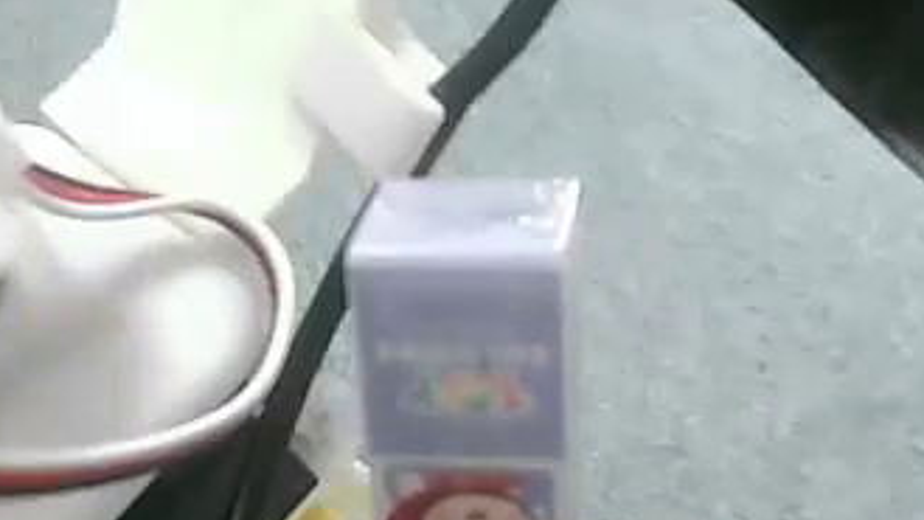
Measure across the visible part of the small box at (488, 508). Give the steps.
Actual size ≈ 1.8 cm
Edge pixels: (373, 508), (570, 509)
Size in the image = √((570 - 373)² + (509 - 508)²) = 197 px
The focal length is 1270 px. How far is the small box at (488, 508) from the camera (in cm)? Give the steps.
Depth = focal length × actual size / size in the image = 1270 × 1.8 / 197 = 11.6 cm
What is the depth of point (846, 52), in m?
1.54
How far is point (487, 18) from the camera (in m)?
0.58
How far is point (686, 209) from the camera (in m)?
0.53
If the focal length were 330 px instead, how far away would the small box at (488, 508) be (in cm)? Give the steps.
Depth = focal length × actual size / size in the image = 330 × 1.8 / 197 = 3.0 cm
